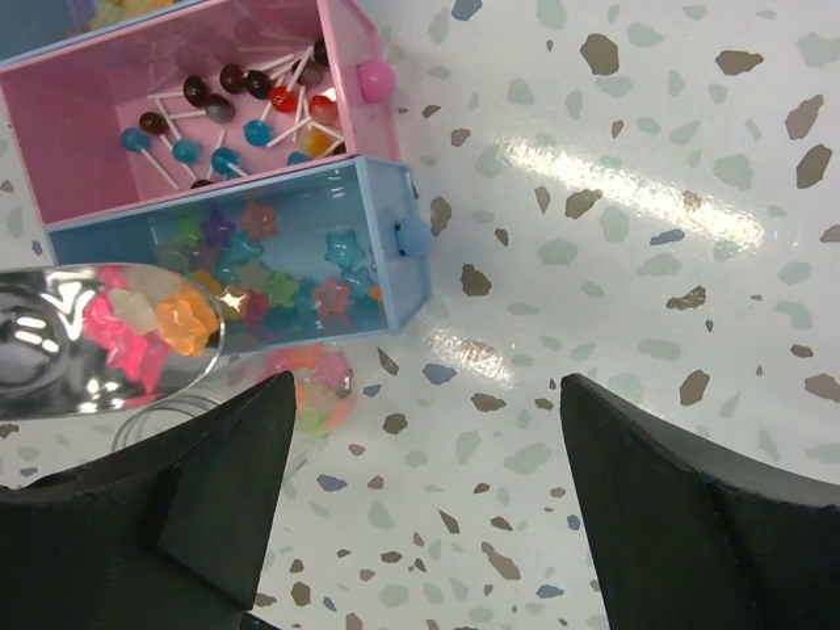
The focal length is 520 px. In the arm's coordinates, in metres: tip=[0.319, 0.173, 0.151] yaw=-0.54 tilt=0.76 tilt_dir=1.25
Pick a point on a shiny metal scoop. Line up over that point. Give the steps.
Shiny metal scoop: at (68, 364)
Going straight down, the gripper lands at: (480, 319)
Gap right in the picture ≈ -0.149 m
Gap up in the picture ≈ -0.006 m
Picture right, in the arm's axes = (cos(yaw), sin(yaw)) = (cos(-0.54), sin(-0.54)) = (0.858, -0.514)
Picture up, in the arm's axes = (-sin(yaw), cos(yaw)) = (0.514, 0.858)
Move = gap right · picture right + gap up · picture up = -0.149 · (0.858, -0.514) + (-0.006) · (0.514, 0.858) = (-0.131, 0.071) m
Goal = tip + move = (0.319, 0.173) + (-0.131, 0.071) = (0.188, 0.244) m
Length of the move = √((-0.131)² + 0.071²) = 0.149 m
Lined up before the move (within 0.02 m)? 0.149 ≥ 0.02, so no
